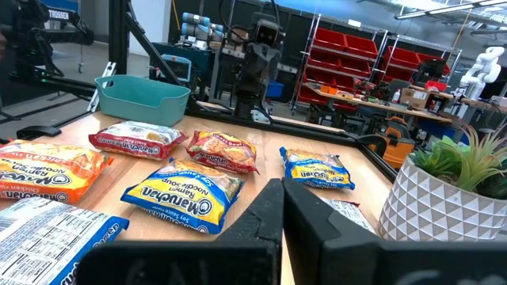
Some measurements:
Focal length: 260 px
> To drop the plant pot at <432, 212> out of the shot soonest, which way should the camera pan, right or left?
left
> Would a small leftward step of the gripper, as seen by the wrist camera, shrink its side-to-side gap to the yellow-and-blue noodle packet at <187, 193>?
yes
